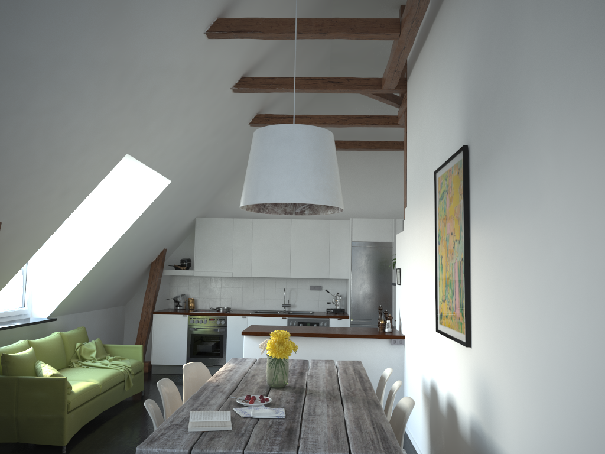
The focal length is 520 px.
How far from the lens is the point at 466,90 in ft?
10.5

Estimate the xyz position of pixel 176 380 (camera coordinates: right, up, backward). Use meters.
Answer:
(-1.76, -2.15, -7.31)

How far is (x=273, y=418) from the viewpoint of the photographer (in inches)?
106

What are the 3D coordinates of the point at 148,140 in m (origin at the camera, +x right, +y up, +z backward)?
(-1.45, 0.81, -4.93)

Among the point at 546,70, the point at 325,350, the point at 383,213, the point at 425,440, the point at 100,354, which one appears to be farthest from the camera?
the point at 383,213

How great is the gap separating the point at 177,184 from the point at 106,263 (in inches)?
51.3

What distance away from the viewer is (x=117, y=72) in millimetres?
3759

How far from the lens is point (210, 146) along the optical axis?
6409 millimetres

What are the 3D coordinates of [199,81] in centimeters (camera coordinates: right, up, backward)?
(-96, 136, -493)

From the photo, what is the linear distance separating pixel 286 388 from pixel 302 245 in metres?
4.75

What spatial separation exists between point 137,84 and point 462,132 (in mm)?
2484

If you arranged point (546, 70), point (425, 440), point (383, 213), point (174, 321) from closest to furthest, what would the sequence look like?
point (546, 70) → point (425, 440) → point (174, 321) → point (383, 213)

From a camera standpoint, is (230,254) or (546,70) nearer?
(546,70)

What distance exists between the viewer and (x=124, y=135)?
4.50 metres

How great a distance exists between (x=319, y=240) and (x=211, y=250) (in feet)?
5.56

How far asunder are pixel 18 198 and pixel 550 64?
361 centimetres

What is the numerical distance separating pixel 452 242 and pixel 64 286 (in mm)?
4698

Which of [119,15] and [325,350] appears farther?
[325,350]

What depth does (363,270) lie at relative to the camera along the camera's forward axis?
771 cm

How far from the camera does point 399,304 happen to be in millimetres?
5754

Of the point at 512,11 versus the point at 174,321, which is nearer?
the point at 512,11

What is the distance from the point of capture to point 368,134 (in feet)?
28.5

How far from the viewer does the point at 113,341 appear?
8107mm
